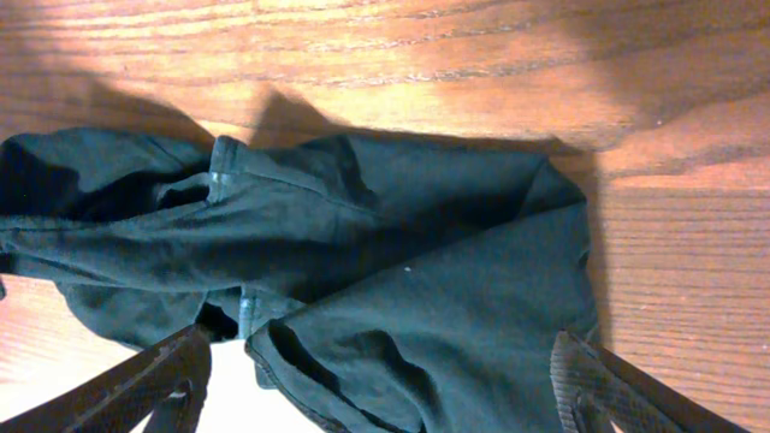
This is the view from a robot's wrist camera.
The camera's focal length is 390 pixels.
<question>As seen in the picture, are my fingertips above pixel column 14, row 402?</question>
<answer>Yes.</answer>
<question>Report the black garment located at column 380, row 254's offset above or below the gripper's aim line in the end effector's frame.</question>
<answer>Move the gripper 2.3 centimetres down.</answer>
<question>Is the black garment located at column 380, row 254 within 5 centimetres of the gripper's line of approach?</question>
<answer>Yes</answer>
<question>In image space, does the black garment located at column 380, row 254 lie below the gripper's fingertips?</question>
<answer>No.</answer>
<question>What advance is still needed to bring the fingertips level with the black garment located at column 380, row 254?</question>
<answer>The black garment located at column 380, row 254: 9.0 centimetres.</answer>
